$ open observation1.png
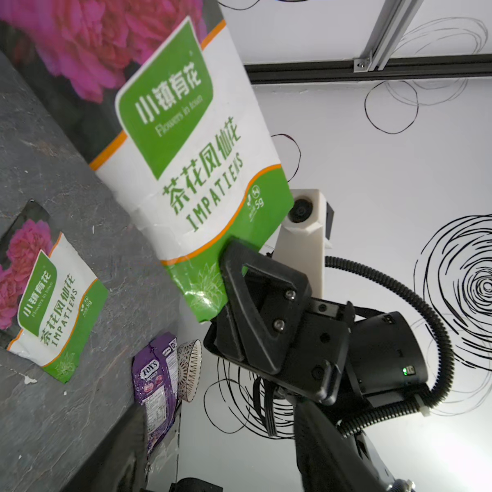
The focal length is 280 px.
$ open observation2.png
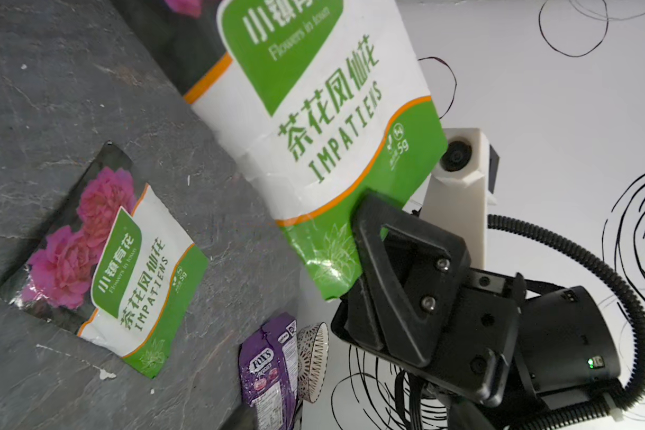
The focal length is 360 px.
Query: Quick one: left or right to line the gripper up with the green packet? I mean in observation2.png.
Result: left
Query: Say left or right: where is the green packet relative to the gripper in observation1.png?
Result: left
